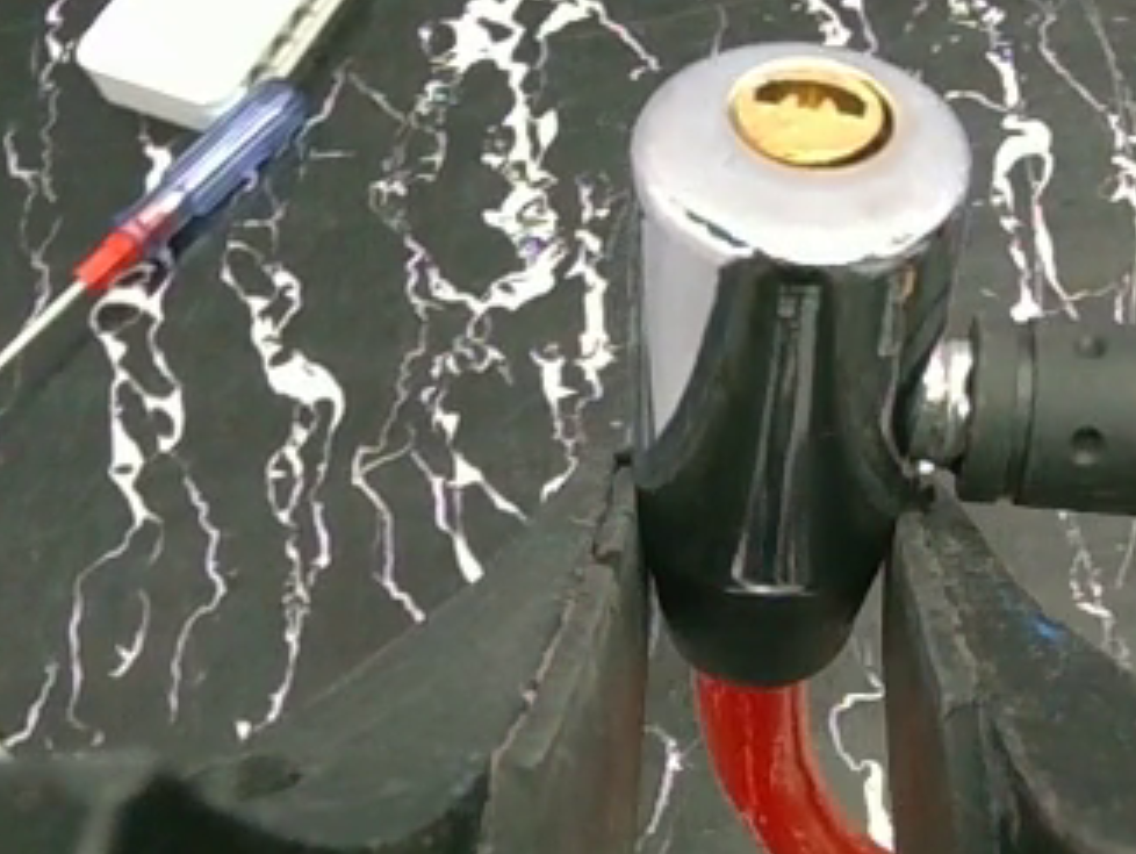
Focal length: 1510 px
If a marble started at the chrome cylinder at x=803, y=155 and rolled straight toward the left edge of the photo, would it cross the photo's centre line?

yes

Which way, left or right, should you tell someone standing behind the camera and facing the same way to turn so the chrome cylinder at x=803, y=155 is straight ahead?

right

